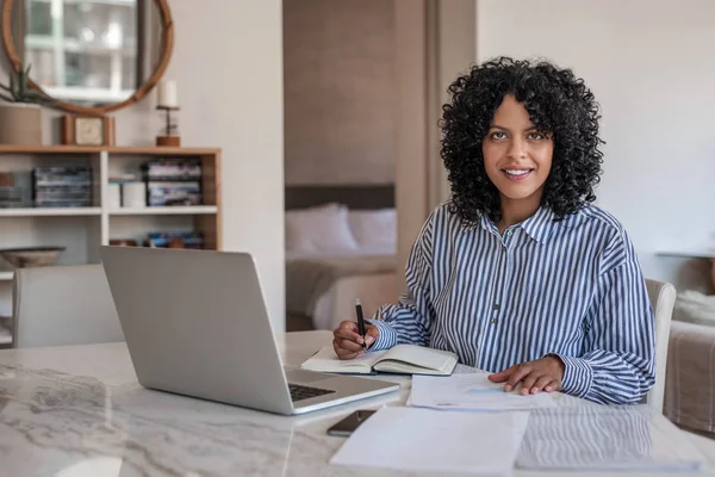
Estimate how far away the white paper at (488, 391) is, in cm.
130.9
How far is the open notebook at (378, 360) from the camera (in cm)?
153.8
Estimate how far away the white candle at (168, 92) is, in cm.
355.7
